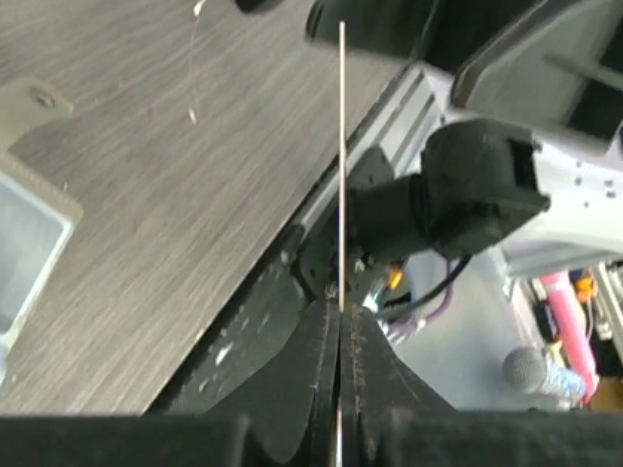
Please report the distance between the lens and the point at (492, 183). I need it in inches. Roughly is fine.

about 16 inches

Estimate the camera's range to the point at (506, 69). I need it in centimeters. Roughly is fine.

about 17 centimeters

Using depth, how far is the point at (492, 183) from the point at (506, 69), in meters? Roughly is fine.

about 0.25 meters

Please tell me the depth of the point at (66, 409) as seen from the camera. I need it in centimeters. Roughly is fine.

about 28 centimeters

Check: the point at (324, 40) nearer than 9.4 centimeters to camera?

no

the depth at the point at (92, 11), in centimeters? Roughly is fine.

about 36 centimeters

